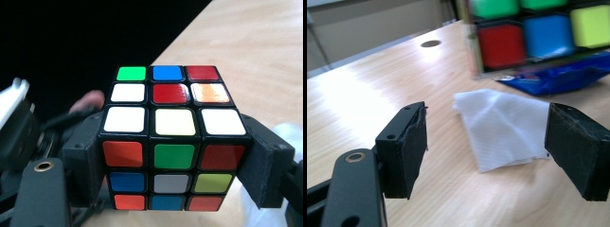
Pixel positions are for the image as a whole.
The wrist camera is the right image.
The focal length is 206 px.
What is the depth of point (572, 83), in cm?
26.7
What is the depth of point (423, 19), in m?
1.713
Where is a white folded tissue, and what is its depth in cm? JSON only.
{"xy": [502, 128], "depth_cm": 23.8}
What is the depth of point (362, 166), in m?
0.064
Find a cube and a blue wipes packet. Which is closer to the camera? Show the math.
Cube: at (544, 32), depth ≈ 10.4 cm
Blue wipes packet: at (569, 77), depth ≈ 25.5 cm
Depths: 10.4 < 25.5
Closer: cube
